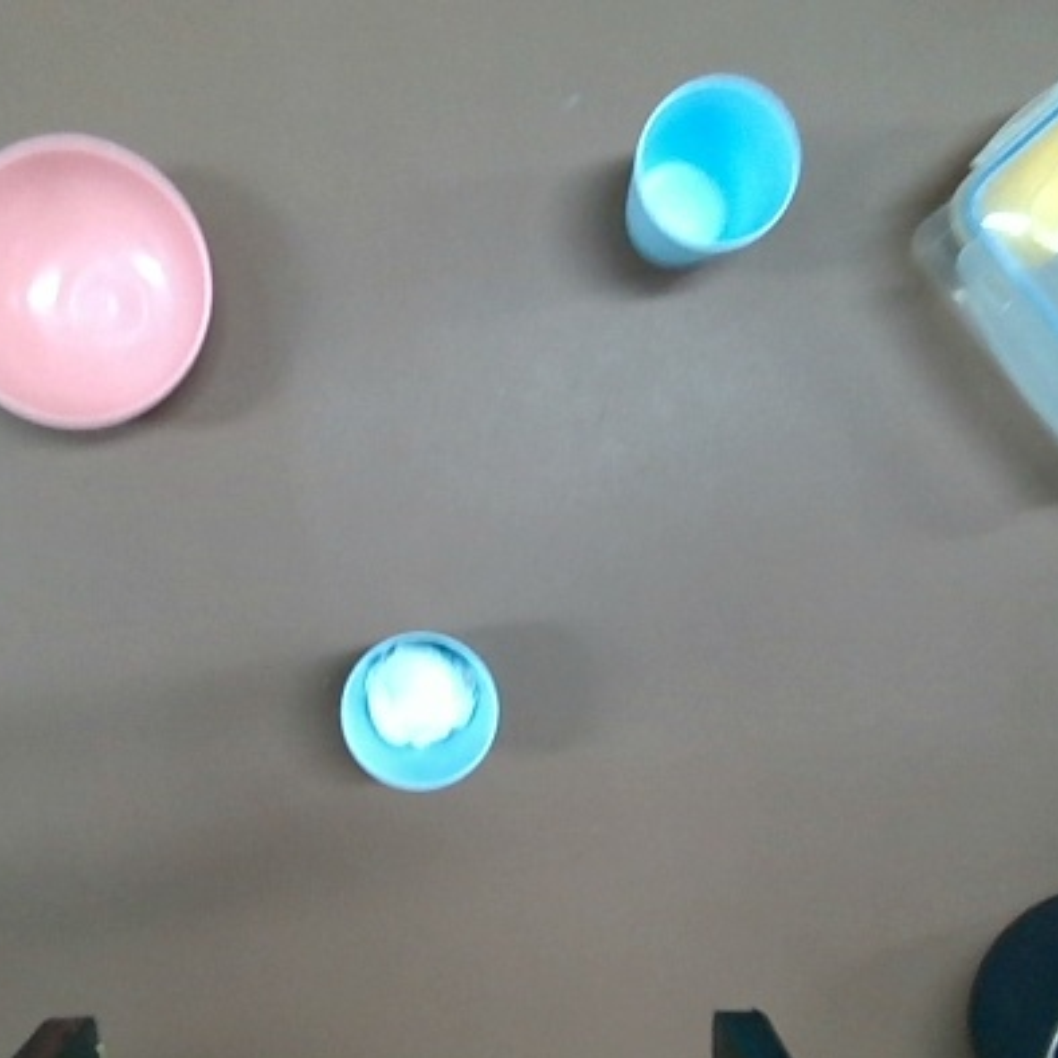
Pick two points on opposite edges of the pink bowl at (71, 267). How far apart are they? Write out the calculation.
Real size ~ 13.9 cm
Edge pixels: (72, 135), (72, 428)
Apparent size = 428 - 135 = 293 px
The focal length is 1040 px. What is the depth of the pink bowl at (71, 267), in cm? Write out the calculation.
Distance from the camera = focal length * real size / apparent size = 1040 * 13.9 / 293 = 49.3 cm
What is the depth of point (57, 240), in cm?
52.6
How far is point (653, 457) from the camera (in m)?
0.574
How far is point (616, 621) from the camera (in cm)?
58.5
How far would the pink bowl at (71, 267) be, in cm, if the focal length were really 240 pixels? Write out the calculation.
Distance from the camera = focal length * real size / apparent size = 240 * 13.9 / 293 = 11.4 cm
